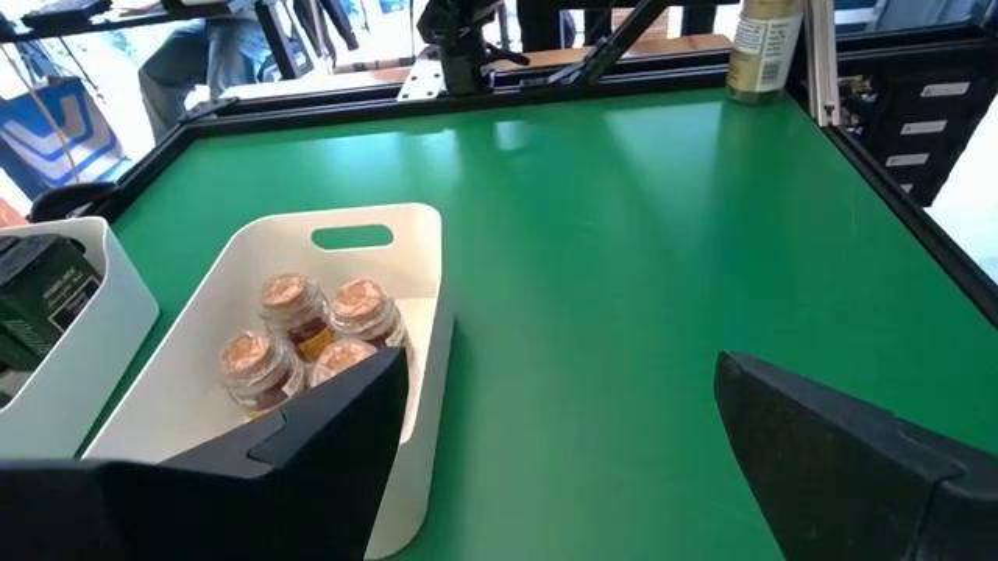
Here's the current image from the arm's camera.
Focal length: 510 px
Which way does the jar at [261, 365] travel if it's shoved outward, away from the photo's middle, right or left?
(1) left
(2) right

(1) left

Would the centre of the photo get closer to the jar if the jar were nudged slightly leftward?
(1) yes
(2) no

(2) no

